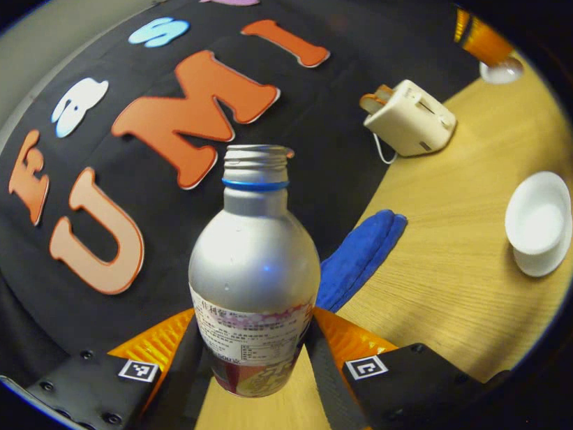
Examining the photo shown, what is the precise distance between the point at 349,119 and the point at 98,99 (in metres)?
0.718

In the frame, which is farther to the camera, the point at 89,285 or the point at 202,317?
the point at 89,285

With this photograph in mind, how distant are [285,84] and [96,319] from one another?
875 millimetres

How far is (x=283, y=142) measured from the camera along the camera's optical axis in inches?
19.85

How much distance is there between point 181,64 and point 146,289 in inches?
26.94

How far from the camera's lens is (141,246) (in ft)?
1.303

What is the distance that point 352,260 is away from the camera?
369 millimetres

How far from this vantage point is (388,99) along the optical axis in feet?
1.334

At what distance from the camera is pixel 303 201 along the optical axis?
0.506 metres

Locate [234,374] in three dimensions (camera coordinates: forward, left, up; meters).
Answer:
(0.101, 0.025, -0.111)

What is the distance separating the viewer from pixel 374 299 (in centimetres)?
28.6

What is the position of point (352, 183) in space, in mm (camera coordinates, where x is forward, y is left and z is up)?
(552, -172, 91)

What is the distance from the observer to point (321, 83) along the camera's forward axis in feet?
1.750

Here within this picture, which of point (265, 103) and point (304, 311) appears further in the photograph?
point (265, 103)

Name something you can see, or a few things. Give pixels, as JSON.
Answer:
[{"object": "silver water bottle", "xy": [255, 272]}, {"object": "open white teacup", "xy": [539, 220]}]

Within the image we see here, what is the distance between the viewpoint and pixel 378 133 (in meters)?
0.506

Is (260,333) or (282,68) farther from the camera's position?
(282,68)

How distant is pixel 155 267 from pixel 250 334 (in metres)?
0.417
